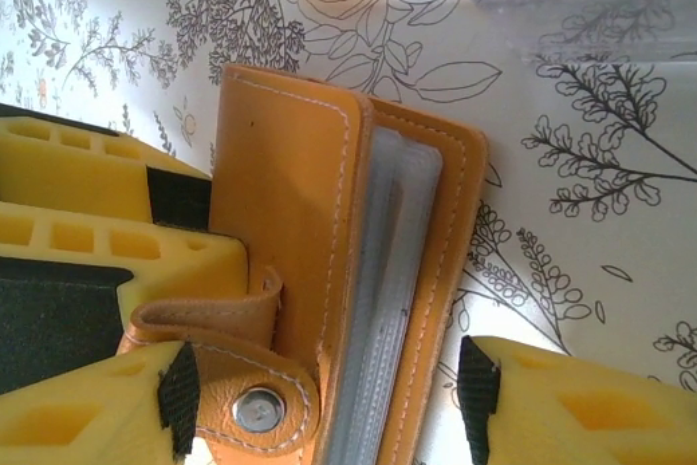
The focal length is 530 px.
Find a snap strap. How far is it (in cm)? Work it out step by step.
Position in the image: (252, 405)
Opposite edges: (194, 299), (244, 450)
Size in pixels = √((244 - 194)² + (450 - 299)²) = 159 px
Actual size ≈ 2.9 cm
Depth = focal length · actual size / size in pixels = 530 · 2.9 / 159 = 9.7 cm
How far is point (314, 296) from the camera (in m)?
0.099
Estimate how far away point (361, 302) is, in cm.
10.2
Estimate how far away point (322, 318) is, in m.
0.097
